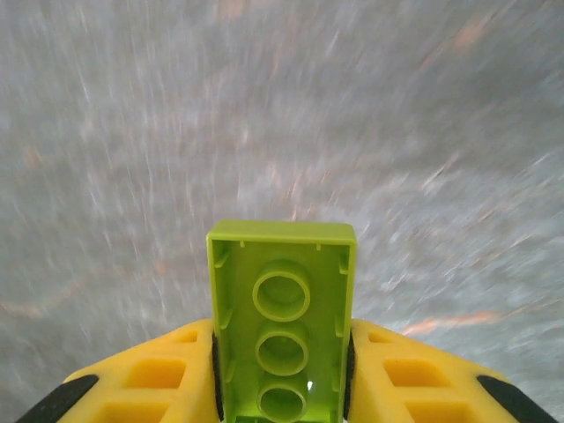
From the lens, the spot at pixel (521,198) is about 195 millimetres away.
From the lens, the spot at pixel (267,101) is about 247 millimetres away.
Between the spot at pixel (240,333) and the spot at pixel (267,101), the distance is 192 millimetres.
